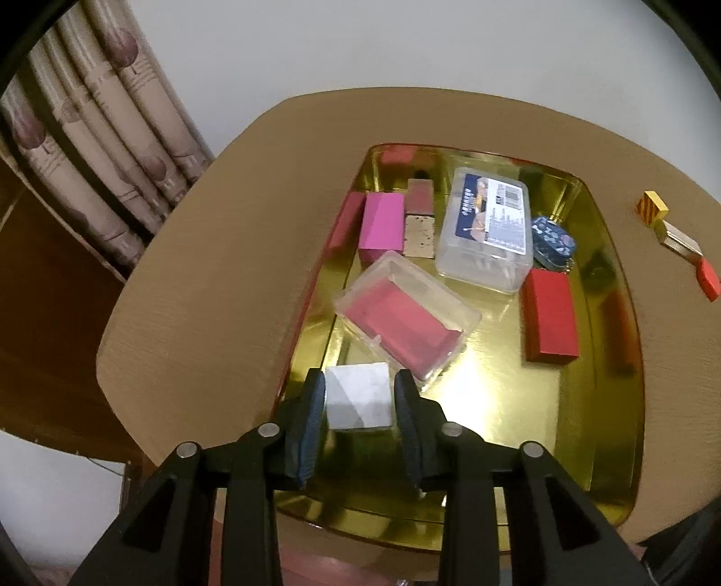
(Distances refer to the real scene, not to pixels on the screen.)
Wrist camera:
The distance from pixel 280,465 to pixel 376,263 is 12.4 cm.
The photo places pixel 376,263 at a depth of 16.4 cm.
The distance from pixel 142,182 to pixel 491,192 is 73.8 cm.
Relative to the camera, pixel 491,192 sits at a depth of 16.3 cm.
